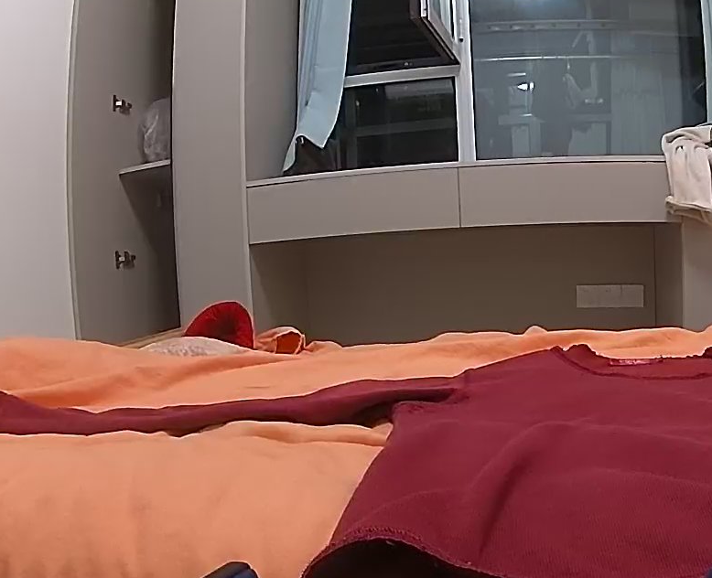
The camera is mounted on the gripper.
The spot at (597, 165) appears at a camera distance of 6.4 feet.
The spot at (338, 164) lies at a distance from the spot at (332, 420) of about 6.8 feet.
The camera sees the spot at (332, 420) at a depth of 1.8 feet.
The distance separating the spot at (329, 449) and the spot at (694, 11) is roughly 9.8 feet.
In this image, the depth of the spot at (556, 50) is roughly 9.0 feet.
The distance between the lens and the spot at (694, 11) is 8.6 feet.
